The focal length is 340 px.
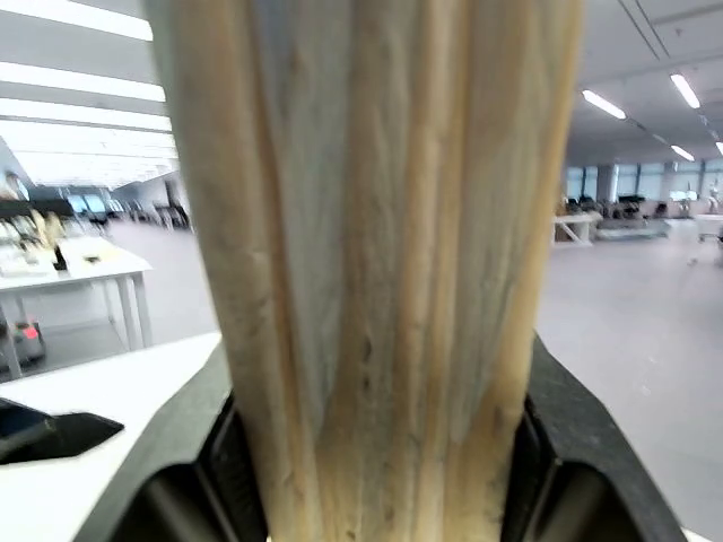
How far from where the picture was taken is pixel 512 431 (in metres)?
0.057

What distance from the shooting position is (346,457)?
0.061 m

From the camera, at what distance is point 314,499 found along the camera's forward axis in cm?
6.5

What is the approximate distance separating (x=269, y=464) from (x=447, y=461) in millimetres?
32

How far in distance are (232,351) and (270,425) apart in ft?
0.048

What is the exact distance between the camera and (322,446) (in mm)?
61

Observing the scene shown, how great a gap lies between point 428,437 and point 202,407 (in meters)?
0.039

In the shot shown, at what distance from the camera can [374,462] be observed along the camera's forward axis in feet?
0.201

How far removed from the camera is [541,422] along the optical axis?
0.178 feet

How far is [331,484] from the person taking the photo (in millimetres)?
64

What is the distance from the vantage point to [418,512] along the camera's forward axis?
0.209 ft

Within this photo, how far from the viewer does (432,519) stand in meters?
0.064

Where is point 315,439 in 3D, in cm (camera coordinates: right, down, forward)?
(-1.0, 2.7, 6.1)

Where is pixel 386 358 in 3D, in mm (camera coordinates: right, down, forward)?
(2, 12, 56)

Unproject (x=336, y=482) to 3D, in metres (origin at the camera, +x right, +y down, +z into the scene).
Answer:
(-0.007, 0.036, 0.063)

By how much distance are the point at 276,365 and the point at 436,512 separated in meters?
0.041
